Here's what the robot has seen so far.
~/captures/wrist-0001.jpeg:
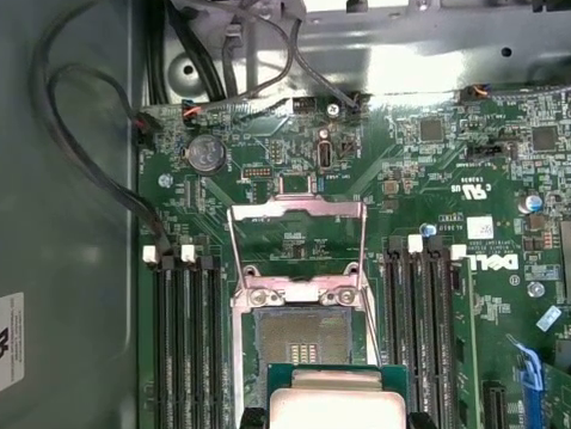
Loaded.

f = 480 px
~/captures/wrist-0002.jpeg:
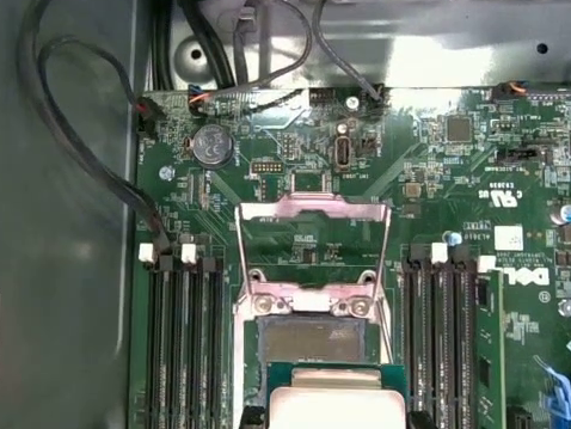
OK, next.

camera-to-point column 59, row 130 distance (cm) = 15.0
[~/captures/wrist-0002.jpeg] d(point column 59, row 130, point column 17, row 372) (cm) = 7.9
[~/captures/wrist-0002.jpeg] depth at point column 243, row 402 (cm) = 23.2
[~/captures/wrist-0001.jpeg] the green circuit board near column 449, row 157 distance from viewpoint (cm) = 25.4
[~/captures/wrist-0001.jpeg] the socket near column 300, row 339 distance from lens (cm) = 25.2
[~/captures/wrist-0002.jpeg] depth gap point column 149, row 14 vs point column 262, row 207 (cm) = 3.5
